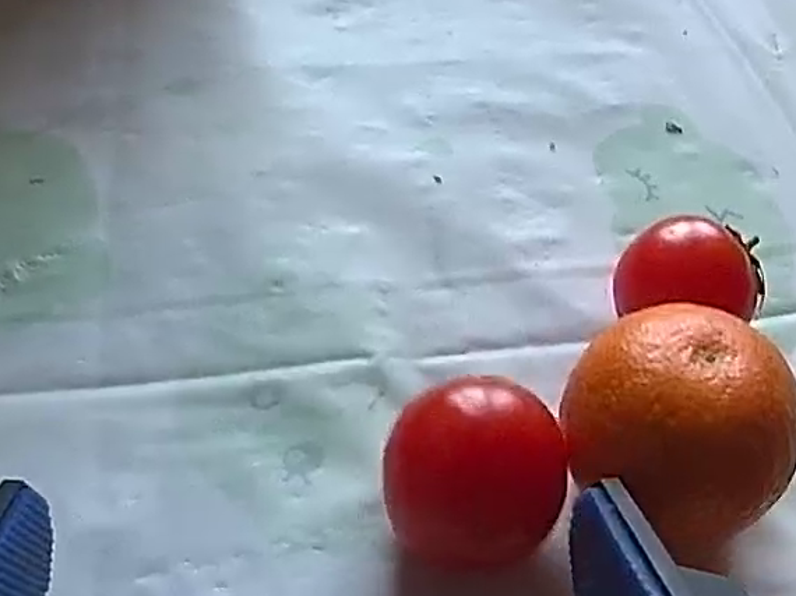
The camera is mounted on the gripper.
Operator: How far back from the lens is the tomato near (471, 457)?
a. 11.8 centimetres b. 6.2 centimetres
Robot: a
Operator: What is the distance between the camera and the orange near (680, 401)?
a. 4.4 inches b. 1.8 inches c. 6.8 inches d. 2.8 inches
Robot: a
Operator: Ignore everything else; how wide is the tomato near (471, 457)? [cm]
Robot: 2.7 centimetres
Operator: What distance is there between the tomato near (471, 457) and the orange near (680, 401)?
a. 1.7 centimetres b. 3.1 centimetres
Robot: b
